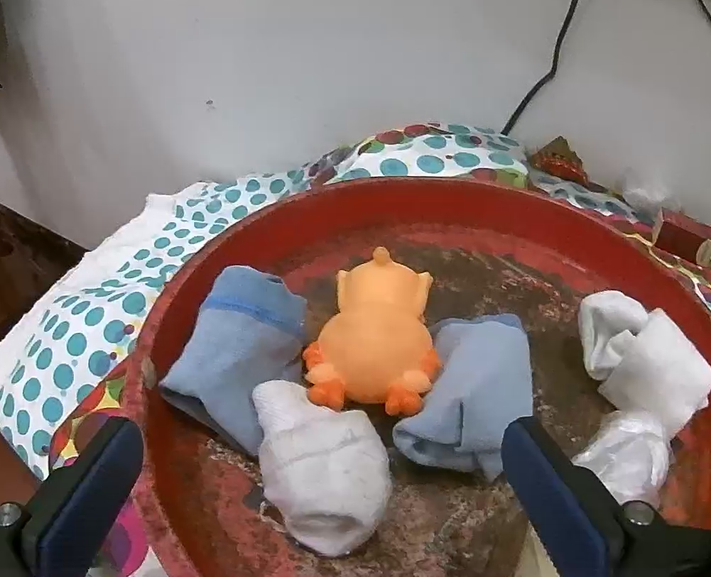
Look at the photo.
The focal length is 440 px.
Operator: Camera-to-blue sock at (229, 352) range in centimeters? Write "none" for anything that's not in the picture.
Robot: about 17.3 cm
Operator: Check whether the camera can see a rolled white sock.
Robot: yes
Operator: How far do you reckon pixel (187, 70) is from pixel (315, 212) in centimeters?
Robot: about 49.0 cm
